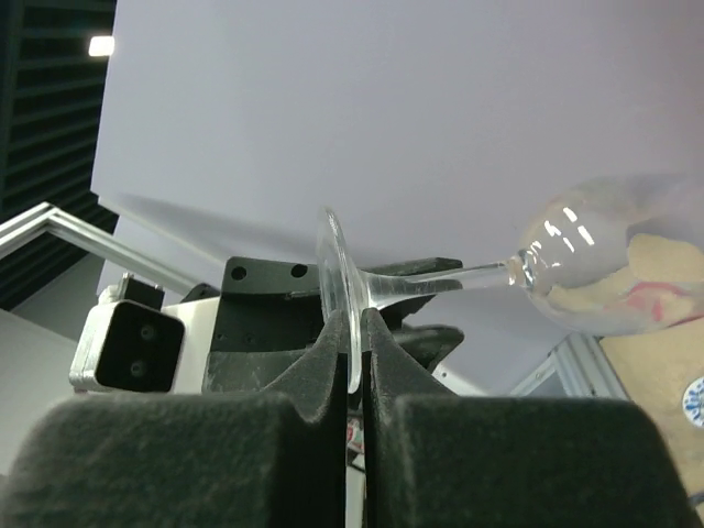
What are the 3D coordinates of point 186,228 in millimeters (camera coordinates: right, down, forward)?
(-329, -79, 819)

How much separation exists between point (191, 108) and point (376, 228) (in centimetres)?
35.7

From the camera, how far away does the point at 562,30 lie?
54.3 centimetres

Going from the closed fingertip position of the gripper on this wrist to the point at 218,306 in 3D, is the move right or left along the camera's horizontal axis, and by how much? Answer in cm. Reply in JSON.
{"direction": "left", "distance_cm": 7.2}

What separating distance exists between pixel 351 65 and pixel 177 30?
26.2cm

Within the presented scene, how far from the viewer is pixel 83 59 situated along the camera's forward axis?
2.481 metres

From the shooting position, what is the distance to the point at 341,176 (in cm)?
70.8

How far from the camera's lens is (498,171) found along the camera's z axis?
0.654 m

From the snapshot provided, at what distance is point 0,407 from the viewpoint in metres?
2.127

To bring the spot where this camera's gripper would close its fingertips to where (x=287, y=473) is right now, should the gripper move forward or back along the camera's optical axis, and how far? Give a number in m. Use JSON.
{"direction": "back", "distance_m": 0.110}

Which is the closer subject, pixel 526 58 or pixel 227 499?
pixel 227 499

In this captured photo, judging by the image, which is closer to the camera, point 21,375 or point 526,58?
point 526,58

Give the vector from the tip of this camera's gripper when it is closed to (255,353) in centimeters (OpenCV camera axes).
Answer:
(-4.9, 2.4, 5.8)

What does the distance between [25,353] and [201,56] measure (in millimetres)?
2536

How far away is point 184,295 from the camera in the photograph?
79.2cm

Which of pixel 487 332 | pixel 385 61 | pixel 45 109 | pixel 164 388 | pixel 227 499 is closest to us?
pixel 227 499

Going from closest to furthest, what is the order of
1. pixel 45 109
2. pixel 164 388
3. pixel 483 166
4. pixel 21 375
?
pixel 164 388
pixel 483 166
pixel 21 375
pixel 45 109

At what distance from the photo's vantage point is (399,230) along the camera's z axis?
74.4 centimetres

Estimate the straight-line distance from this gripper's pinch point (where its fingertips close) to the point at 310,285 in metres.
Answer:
0.069

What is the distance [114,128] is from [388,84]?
1.550 feet

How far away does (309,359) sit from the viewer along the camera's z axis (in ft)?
0.323

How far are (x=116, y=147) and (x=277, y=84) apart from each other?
1.077 ft

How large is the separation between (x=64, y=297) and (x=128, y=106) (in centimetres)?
298.7

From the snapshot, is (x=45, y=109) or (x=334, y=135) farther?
(x=45, y=109)

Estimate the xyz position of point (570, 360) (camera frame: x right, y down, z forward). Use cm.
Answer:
(37.4, 16.0, 76.0)

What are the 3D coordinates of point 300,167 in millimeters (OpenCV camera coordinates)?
(-96, -168, 713)

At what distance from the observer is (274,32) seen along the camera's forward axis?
0.605m
